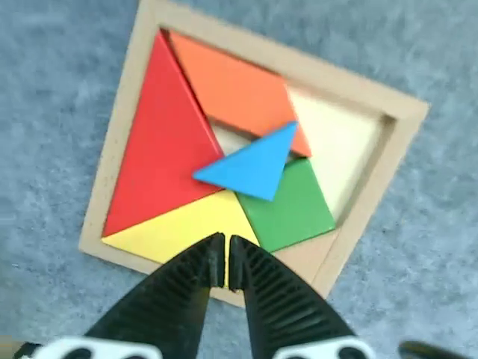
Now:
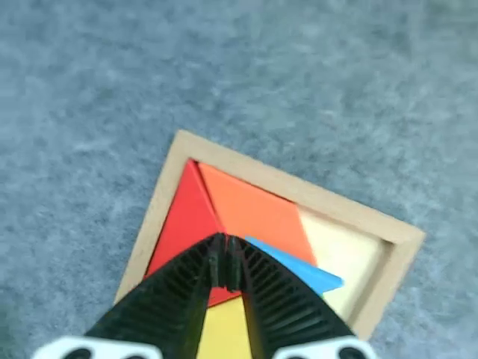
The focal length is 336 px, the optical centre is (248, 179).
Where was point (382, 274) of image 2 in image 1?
[381, 154]
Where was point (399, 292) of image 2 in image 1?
[399, 176]
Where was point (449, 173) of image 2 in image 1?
[458, 35]
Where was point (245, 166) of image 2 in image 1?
[225, 32]
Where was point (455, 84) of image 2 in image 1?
out of view
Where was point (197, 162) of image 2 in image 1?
[168, 33]
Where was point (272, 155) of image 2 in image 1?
[258, 21]
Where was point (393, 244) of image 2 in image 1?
[394, 120]
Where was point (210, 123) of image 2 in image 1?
out of view
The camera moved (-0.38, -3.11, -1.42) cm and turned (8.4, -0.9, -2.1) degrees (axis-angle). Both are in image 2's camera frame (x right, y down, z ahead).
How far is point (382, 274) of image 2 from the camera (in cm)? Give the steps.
Match in image 1: (381, 154)
Lens distortion: small
With the camera's turn undone = (381, 154) rotated by (-8.4, 0.9, 2.1) degrees = (387, 208)
Shift in y = 208 − 274 = -66 px
Pixels from centre = 208 − 179 = 29 px
Depth = (focal length × move down − pixels from centre × move ahead) / shift = (336 × (-3.11) − 29 × (-1.42)) / (-66) = (-1044.96 − (-41.18)) / (-66) = -1003.78 / (-66) = 15.2 cm
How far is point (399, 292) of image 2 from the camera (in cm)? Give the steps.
Match in image 1: (399, 176)
Lens distortion: small
With the camera's turn undone = (399, 176) rotated by (-8.4, 0.9, 2.1) degrees = (406, 231)
Shift in y = 231 − 292 = -61 px
Pixels from centre = 231 − 179 = 52 px
Depth = (focal length × move down − pixels from centre × move ahead) / shift = (336 × (-3.11) − 52 × (-1.42)) / (-61) = (-1044.96 − (-73.84)) / (-61) = -971.12 / (-61) = 15.9 cm
